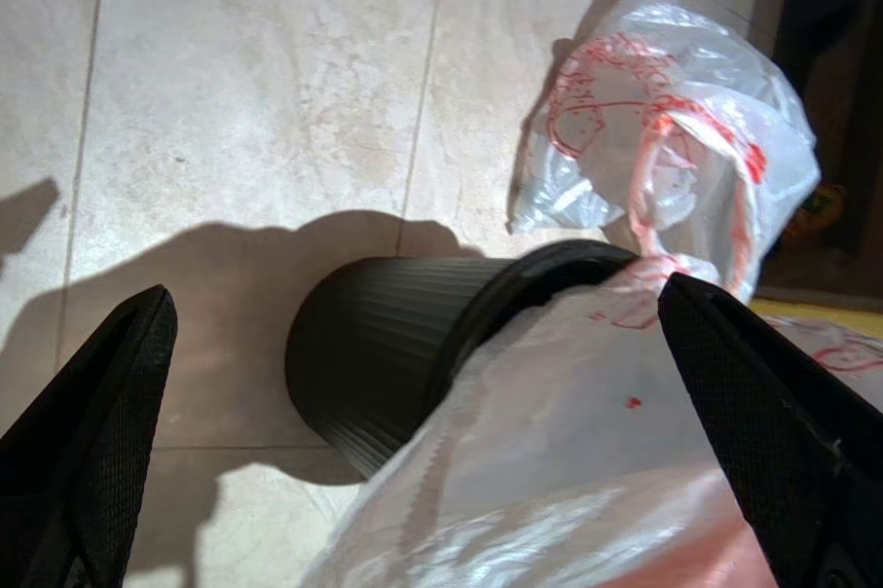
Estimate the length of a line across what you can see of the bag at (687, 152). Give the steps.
Physical size: about 28.8 cm
Edge pixels: (556, 77), (791, 212)
Size in the image = sqrt((791 - 556)^2 + (212 - 77)^2) = 271 px
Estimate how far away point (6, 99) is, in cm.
46.7
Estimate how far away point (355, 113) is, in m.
0.613
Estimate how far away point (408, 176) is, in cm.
65.2
